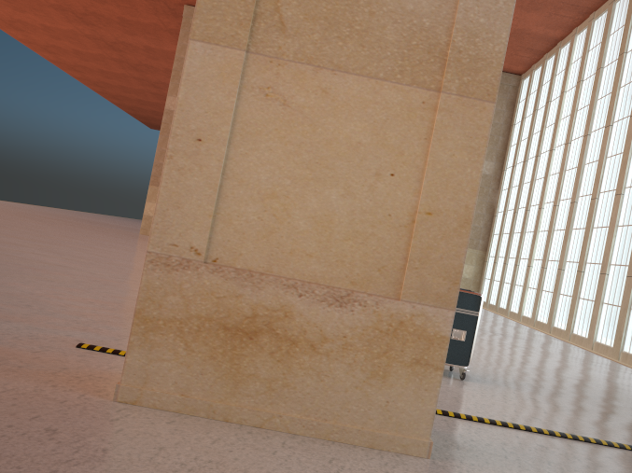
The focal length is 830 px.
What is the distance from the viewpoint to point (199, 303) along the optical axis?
799 centimetres

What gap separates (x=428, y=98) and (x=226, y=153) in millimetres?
2036

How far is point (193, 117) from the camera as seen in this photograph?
316 inches

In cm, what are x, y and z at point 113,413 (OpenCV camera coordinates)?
(-180, 158, 749)

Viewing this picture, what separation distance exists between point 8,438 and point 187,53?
12.6ft

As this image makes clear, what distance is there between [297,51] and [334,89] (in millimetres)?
507

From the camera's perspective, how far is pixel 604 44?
4145 centimetres

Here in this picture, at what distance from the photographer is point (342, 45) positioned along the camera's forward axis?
26.4 ft

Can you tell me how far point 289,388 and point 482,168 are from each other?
283 centimetres

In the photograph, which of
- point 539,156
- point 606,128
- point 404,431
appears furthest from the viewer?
point 539,156

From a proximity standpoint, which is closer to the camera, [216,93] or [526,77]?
[216,93]

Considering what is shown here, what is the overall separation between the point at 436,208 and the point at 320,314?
5.00 feet

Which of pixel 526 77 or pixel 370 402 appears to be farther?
pixel 526 77

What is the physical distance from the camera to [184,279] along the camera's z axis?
8.00m

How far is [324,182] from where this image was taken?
8.02 metres

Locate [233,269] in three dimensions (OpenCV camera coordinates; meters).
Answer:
(-0.78, 0.31, 7.99)

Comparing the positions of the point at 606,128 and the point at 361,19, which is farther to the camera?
the point at 606,128

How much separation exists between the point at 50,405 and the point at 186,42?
2264 inches

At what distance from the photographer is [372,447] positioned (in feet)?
26.0

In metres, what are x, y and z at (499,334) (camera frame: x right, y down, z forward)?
(6.26, 3.34, 27.76)

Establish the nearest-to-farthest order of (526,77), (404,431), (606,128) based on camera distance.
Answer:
(404,431) → (606,128) → (526,77)

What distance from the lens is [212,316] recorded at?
7.99 metres

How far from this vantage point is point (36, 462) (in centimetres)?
579
